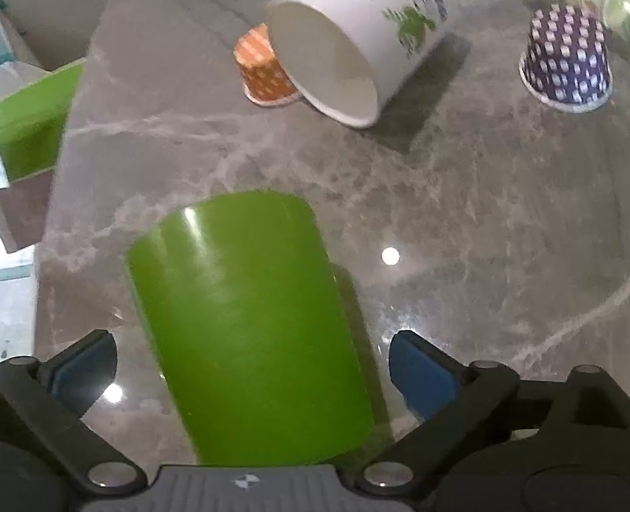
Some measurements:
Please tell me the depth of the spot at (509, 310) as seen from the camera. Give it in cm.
16.7 cm
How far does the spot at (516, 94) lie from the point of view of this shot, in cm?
20.5 cm
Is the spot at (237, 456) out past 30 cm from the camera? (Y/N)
N
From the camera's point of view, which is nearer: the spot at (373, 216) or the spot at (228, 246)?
The spot at (228, 246)
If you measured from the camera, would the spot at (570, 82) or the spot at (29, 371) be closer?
The spot at (29, 371)
